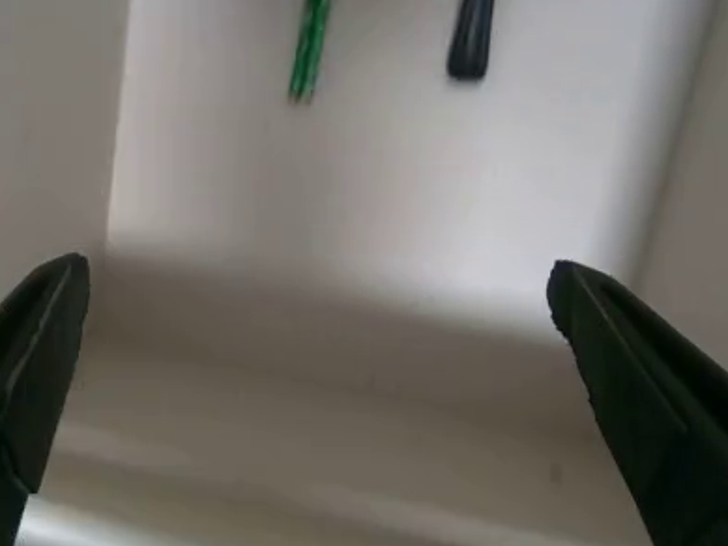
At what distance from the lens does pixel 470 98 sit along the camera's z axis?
38.7cm

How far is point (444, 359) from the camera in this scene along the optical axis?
420 millimetres

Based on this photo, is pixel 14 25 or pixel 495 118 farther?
pixel 495 118

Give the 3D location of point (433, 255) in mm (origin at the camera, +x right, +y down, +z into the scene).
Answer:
(43, -11, 405)

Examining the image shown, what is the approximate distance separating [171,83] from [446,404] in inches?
11.07

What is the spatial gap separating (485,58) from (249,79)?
0.468ft

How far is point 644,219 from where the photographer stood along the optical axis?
39.5 cm

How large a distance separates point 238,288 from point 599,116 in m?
0.248

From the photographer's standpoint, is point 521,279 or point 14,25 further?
point 521,279

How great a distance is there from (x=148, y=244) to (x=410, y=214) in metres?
0.177

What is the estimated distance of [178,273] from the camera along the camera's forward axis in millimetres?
411

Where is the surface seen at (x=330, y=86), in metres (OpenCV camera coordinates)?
(-0.022, -0.116, 0.384)

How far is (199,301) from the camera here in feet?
1.360

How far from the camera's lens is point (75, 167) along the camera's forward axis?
340 millimetres

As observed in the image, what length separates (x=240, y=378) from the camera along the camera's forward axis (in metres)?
0.408

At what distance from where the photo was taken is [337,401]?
40.5 cm

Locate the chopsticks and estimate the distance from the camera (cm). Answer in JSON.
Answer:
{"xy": [313, 30], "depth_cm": 36.8}

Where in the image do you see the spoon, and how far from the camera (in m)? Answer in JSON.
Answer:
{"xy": [478, 21], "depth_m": 0.371}
